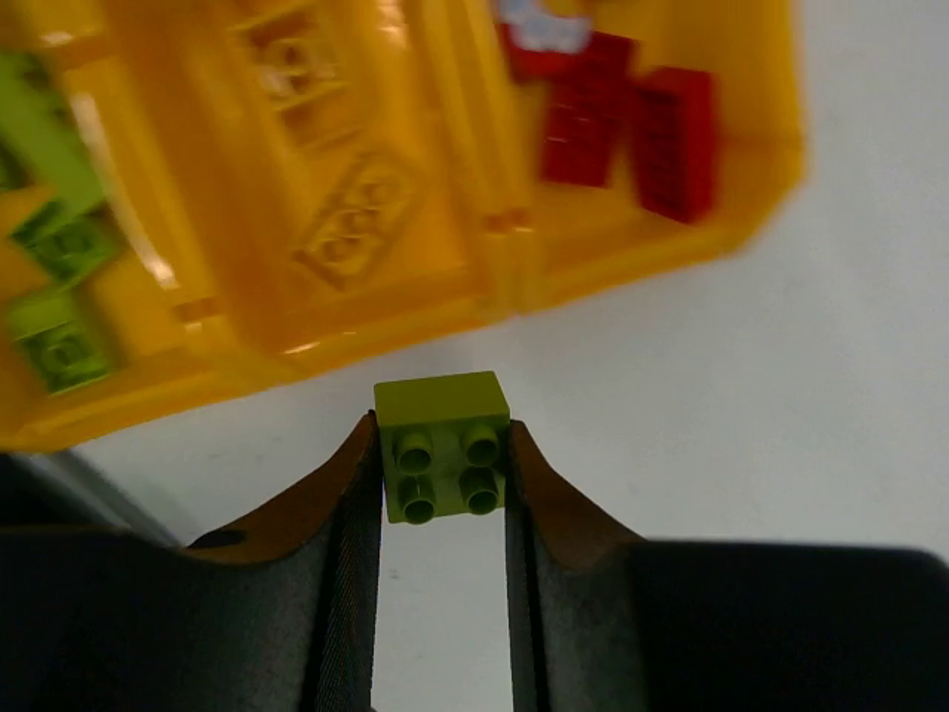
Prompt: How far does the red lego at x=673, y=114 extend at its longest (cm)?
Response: 6.3 cm

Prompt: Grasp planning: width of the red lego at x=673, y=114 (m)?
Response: 0.037 m

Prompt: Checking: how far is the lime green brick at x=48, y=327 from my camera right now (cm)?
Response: 26.4 cm

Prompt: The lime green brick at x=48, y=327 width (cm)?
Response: 3.5 cm

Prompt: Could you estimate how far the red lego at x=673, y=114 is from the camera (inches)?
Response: 9.6 in

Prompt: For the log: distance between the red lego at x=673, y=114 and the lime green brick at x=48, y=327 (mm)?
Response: 295 mm

